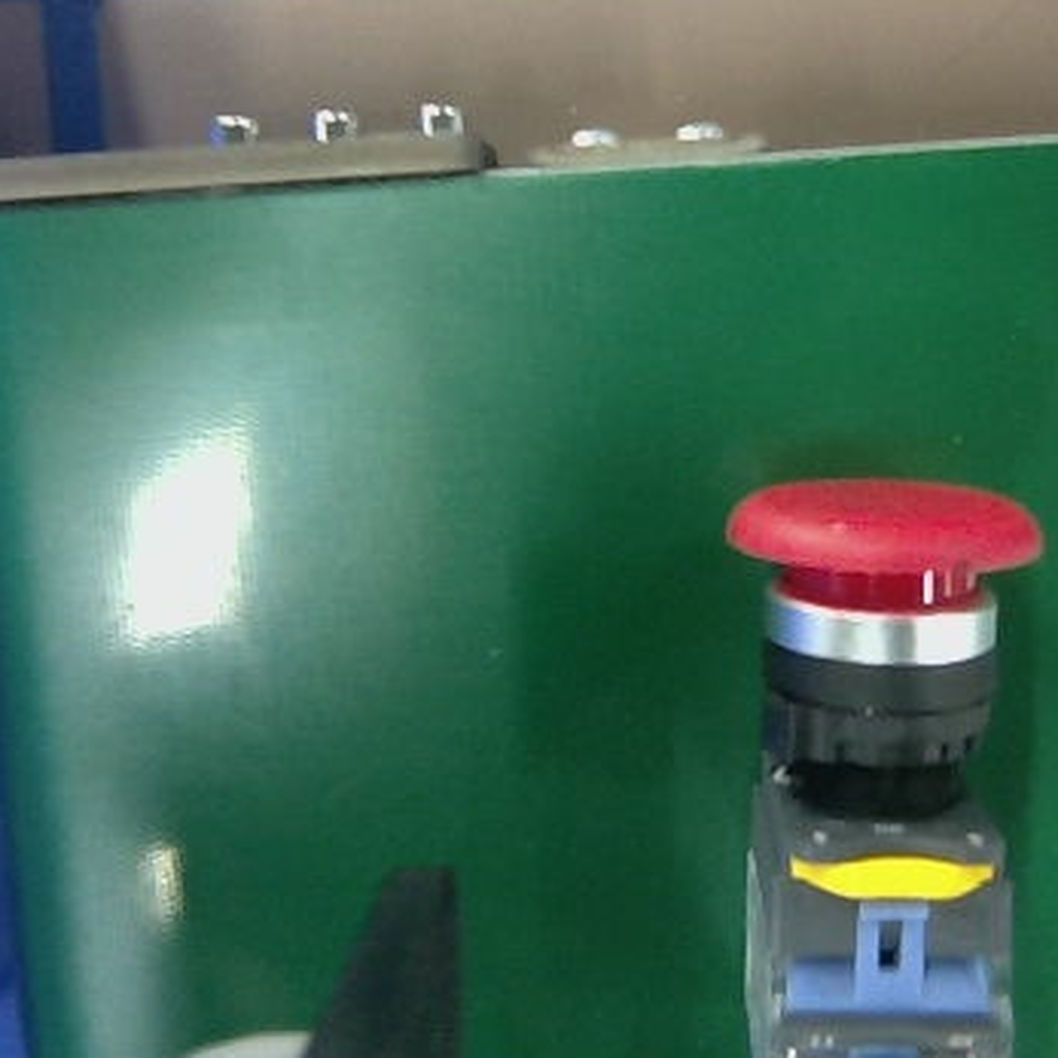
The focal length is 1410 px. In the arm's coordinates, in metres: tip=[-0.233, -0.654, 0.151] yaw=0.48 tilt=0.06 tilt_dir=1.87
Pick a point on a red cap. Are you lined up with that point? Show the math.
Red cap: pixel (861, 544)
Spot straight below the gripper: (775, 845)
Gap right in the picture ~ 0.012 m
Gap up in the picture ~ 0.039 m
Picture right, in the arm's axes = (cos(yaw), sin(yaw)) = (cos(0.48), sin(0.48)) = (0.887, 0.462)
Picture up, in the arm's axes = (-sin(yaw), cos(yaw)) = (-0.462, 0.887)
Move = gap right * picture right + gap up * picture up = 0.012 * (0.887, 0.462) + 0.039 * (-0.462, 0.887) = (-0.007, 0.040) m
Goal = tip + move = (-0.233, -0.654) + (-0.007, 0.040) = (-0.240, -0.614) m
Length of the move = sqrt((-0.007)**2 + 0.040**2) = 0.041 m
Lined up (within 0.02 m)? 0.041 >= 0.02, so no
